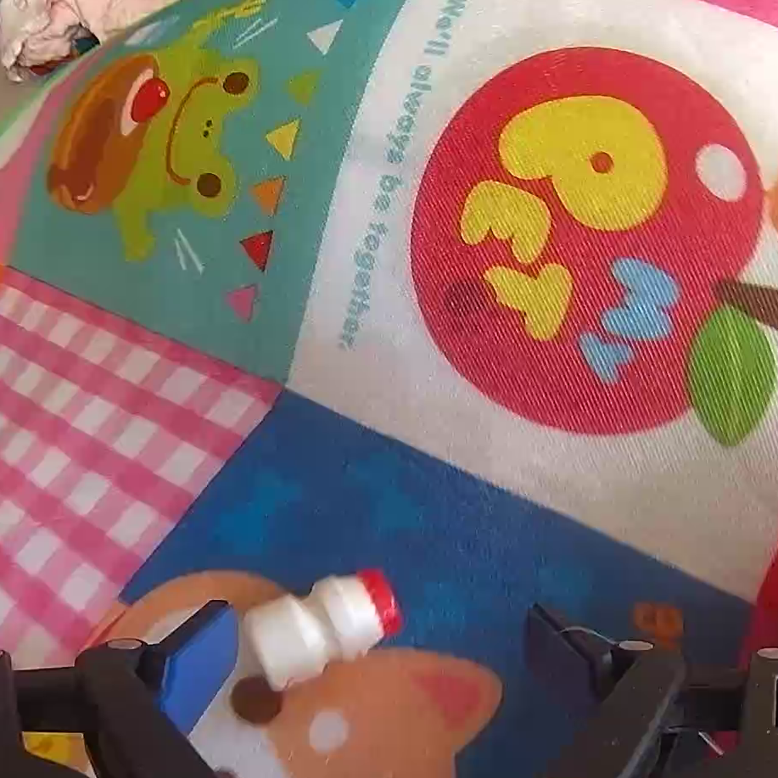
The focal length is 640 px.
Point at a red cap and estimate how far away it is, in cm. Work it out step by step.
Location: (386, 607)
Edges: (367, 569), (397, 632)
Apparent size = sqrt((397 - 367)^2 + (632 - 569)^2) = 70 px
Physical size: about 2.1 cm
Distance from the camera = focal length * physical size / apparent size = 640 * 2.1 / 70 = 19.2 cm
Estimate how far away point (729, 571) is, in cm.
19.8
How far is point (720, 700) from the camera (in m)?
0.077
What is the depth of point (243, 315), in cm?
25.3
